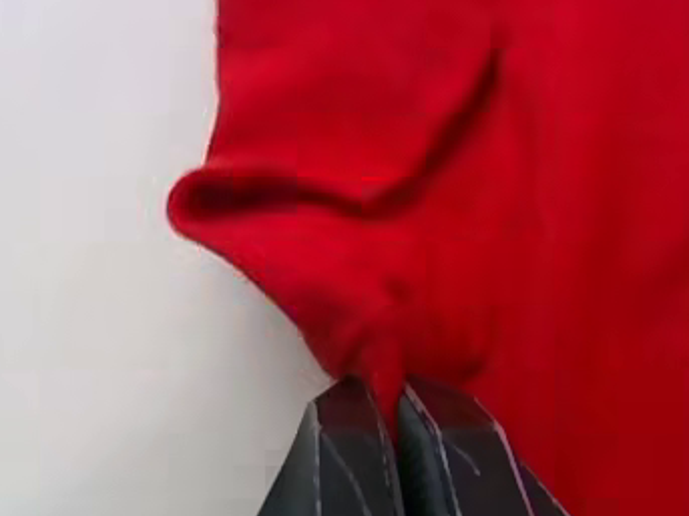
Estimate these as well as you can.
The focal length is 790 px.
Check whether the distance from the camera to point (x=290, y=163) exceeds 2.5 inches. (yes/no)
yes
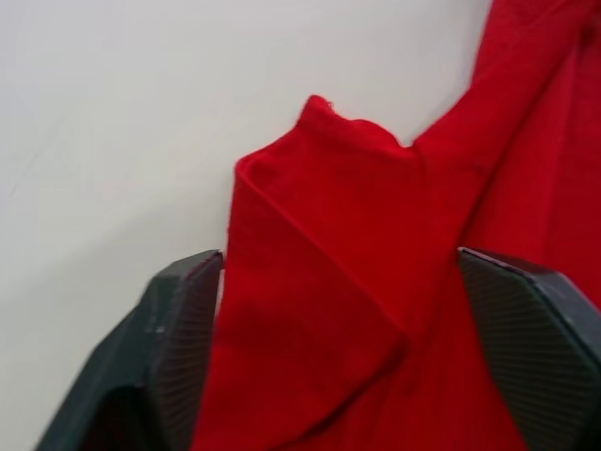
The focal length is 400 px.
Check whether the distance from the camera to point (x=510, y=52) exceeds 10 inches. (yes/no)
no
